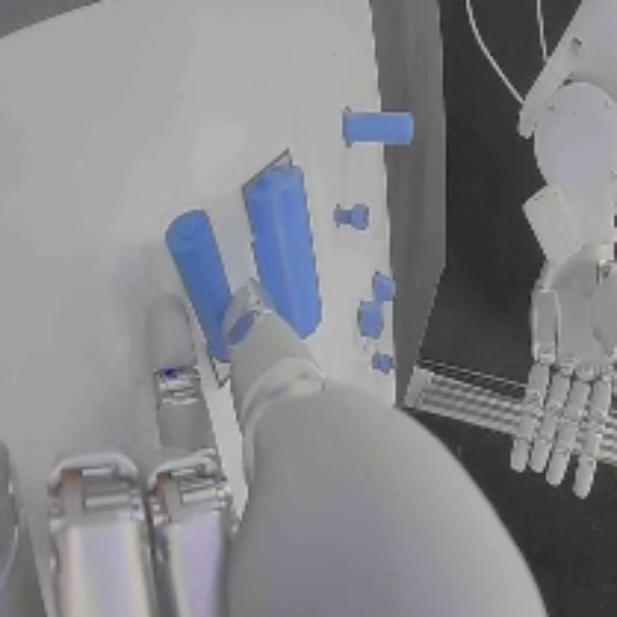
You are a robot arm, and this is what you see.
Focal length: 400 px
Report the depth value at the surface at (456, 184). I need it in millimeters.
About 850 mm.

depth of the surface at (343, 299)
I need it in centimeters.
Close to 28.7 cm.

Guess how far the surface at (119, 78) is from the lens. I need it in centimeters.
Roughly 11.6 cm.

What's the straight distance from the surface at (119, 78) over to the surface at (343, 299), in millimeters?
I'd say 199 mm.

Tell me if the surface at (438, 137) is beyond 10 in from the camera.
yes

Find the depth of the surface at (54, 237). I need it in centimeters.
It's roughly 10.0 cm from the lens.

